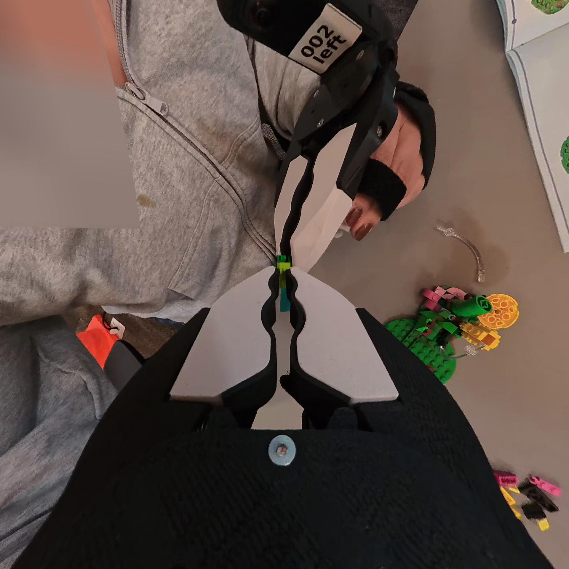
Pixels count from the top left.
In this image, the depth of the surface at (463, 187) is roughly nine inches.
The surface at (535, 150) and the surface at (324, 300) are eleven inches apart.
The surface at (324, 300) has a depth from the camera of four inches.
Comparing the surface at (86, 316) with the surface at (374, 508), the object at greater depth is the surface at (86, 316).
Between the surface at (222, 319) and the surface at (430, 70), the more distant from the lens is the surface at (430, 70).
Looking through the camera, the surface at (535, 150) is about nine inches away.
